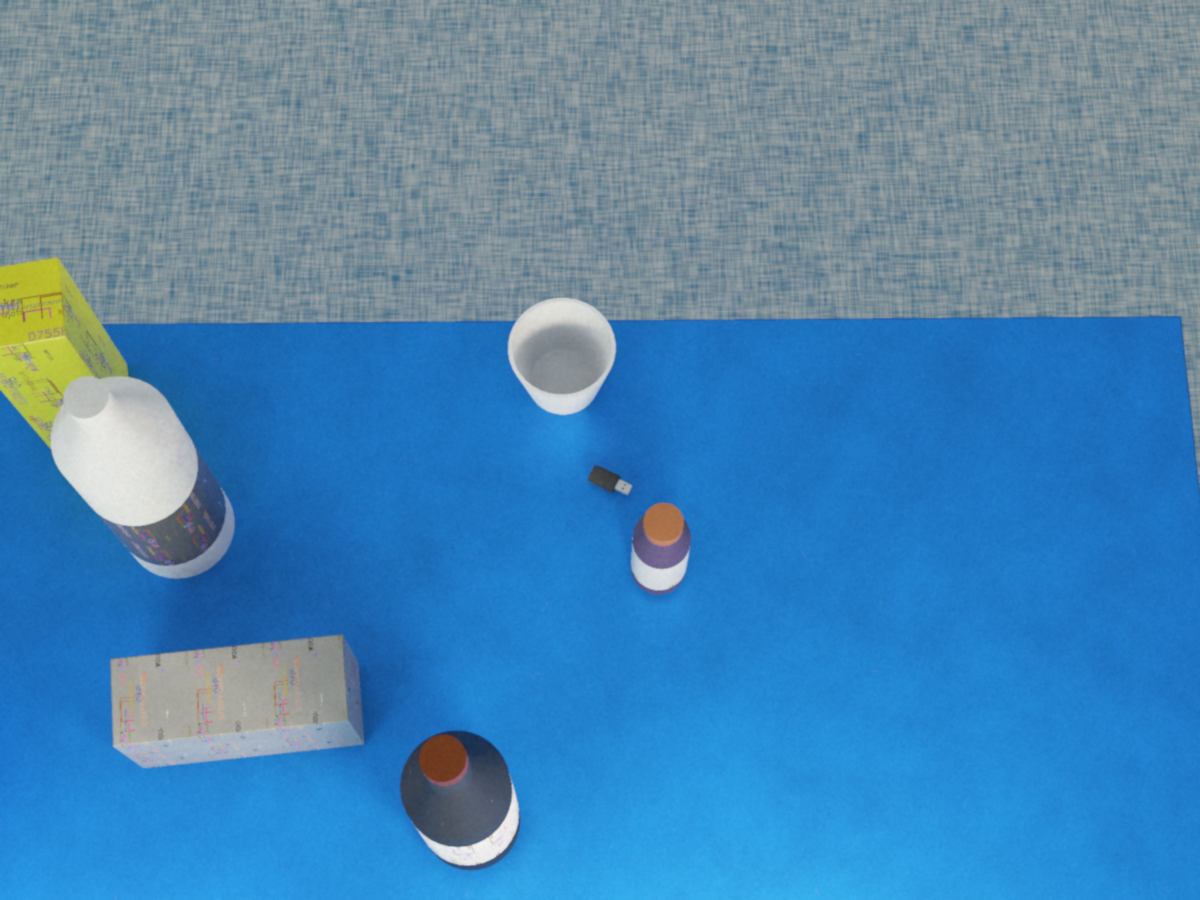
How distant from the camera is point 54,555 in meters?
1.585

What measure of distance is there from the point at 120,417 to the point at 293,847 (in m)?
0.390

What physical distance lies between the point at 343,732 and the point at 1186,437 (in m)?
0.729

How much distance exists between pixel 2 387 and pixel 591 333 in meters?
0.463

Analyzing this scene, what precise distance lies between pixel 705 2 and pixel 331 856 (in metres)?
1.431

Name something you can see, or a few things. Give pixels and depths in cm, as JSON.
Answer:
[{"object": "cup", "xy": [562, 353], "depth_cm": 163.6}, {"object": "bottle", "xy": [660, 549], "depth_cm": 147.1}]

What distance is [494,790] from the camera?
1321 mm

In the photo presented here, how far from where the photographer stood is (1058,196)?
8.139ft

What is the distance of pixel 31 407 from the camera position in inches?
59.82

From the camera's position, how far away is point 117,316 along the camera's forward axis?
2427mm

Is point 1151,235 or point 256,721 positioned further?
point 1151,235

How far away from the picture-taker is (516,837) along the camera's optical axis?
4.946 feet

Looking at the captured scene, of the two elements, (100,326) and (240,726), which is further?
(100,326)

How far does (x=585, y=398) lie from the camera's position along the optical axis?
1577mm

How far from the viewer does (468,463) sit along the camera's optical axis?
5.282 feet

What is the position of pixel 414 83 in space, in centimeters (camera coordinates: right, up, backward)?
(-24.0, 47.4, -252.9)

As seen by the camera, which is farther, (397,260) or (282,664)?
(397,260)

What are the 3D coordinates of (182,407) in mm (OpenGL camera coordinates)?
(-347, 35, -1625)
